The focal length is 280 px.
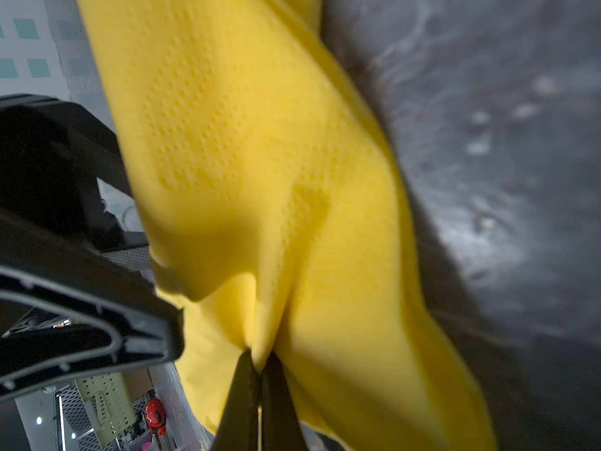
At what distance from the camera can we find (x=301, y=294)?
0.07 m

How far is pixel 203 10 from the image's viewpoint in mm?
44

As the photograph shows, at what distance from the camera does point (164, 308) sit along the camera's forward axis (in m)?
0.06

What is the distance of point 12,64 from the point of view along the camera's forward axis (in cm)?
42.0

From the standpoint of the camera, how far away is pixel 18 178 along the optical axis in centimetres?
8.5

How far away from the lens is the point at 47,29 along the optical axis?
438mm

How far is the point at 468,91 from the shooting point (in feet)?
0.12

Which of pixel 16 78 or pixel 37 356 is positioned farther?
pixel 16 78

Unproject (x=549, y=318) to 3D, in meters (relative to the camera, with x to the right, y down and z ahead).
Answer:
(0.029, 0.010, 0.037)

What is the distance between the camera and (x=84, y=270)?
0.180 ft

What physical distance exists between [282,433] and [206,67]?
7.4 cm

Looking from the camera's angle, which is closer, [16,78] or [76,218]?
[76,218]

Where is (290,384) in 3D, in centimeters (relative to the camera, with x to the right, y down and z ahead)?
(-0.3, 4.2, 8.1)

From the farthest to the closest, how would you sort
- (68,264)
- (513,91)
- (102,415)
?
(102,415), (68,264), (513,91)

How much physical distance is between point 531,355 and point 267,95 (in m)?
0.05

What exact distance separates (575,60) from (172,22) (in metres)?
0.06

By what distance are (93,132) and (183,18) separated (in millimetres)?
74
